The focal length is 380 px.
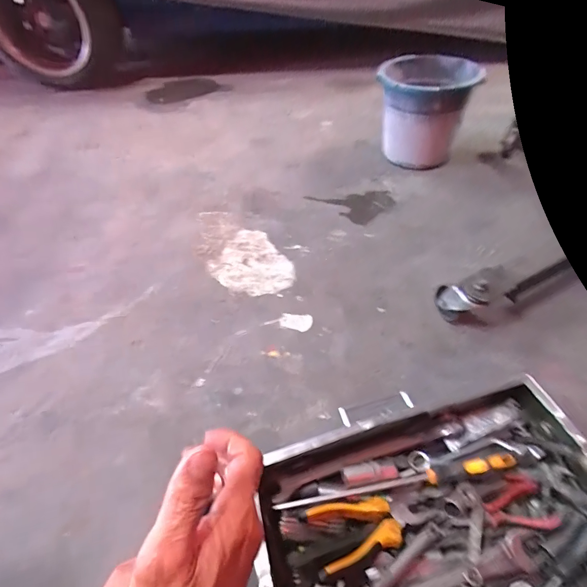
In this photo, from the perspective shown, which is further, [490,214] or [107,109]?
[107,109]

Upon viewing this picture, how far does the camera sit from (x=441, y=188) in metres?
1.035

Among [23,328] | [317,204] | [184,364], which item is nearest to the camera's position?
[184,364]

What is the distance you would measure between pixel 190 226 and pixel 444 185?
2.288 ft

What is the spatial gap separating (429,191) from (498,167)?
0.213 meters

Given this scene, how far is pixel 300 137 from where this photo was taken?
136.1 cm

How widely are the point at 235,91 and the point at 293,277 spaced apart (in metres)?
1.179

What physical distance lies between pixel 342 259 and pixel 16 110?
7.204ft

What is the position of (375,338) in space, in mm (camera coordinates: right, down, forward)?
(150, 83, 701)

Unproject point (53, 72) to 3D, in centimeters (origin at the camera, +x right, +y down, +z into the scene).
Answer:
(-126.7, -116.6, 202.0)

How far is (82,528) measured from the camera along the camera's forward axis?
0.520 m

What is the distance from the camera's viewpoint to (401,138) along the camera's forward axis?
1.067m

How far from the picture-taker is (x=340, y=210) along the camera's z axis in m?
1.007

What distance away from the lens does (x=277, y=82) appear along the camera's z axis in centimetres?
169.0

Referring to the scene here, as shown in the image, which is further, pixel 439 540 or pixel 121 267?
pixel 121 267

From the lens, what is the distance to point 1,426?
63.9 centimetres

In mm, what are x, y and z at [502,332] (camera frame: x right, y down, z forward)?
(376, 70, 687)

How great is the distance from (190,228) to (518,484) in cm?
87.5

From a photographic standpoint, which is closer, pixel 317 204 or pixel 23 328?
pixel 23 328

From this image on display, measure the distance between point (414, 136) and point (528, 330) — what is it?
0.617 metres

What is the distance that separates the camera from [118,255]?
96.0 centimetres

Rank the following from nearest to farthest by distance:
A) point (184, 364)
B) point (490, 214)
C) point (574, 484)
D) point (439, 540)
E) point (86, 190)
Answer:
point (439, 540)
point (574, 484)
point (184, 364)
point (490, 214)
point (86, 190)

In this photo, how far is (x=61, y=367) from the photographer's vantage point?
0.713 meters
